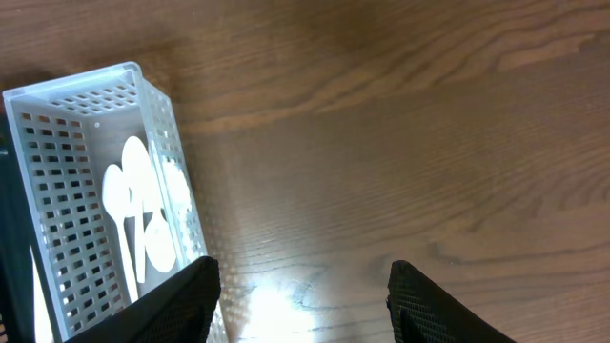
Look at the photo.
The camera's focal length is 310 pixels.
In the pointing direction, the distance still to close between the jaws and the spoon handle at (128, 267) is 0.20 m.
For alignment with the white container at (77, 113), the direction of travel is left.
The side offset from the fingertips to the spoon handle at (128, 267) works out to 0.20 m to the left.
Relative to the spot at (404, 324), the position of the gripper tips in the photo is higher.
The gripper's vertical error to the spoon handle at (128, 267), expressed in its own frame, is 0.18 m down.
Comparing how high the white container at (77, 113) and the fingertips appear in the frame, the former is higher.
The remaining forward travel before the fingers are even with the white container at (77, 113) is 0.26 m.
